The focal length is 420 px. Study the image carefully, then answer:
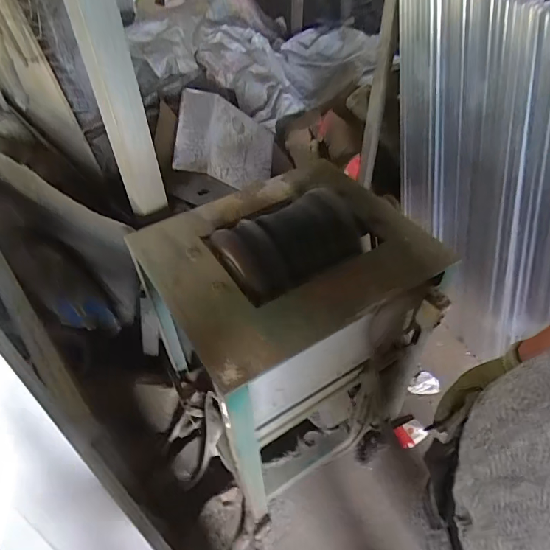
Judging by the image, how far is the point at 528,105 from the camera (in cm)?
117.3

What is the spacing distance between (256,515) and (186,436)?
1.000 feet

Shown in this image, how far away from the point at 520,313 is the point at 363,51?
4.517ft

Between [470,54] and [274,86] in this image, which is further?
[274,86]

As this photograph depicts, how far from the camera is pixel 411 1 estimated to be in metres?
1.375

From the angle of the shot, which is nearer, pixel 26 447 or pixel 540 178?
pixel 26 447

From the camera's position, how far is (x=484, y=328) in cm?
157.3

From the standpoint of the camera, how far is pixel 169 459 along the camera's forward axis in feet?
3.847

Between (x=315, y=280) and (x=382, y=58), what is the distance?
1.041 meters

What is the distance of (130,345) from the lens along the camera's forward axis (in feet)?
4.981

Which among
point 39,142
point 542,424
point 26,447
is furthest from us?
point 39,142

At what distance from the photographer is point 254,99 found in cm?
214.1

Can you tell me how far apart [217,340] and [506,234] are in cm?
105.3

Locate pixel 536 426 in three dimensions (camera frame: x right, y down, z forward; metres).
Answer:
(0.192, 0.112, 0.312)

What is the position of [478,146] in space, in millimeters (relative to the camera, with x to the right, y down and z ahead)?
(686, -434, 1446)

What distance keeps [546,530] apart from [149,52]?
7.541 ft

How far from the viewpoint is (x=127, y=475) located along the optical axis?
1.075 metres

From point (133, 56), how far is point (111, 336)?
1423 millimetres

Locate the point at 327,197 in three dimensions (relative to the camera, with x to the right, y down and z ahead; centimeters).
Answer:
(12.7, -18.5, 102.7)

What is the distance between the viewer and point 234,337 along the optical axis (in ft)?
2.540

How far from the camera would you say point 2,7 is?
144.9cm

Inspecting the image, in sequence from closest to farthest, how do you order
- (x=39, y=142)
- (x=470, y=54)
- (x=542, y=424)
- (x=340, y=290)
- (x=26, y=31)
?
(x=542, y=424)
(x=340, y=290)
(x=470, y=54)
(x=26, y=31)
(x=39, y=142)

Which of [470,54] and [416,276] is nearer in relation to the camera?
[416,276]
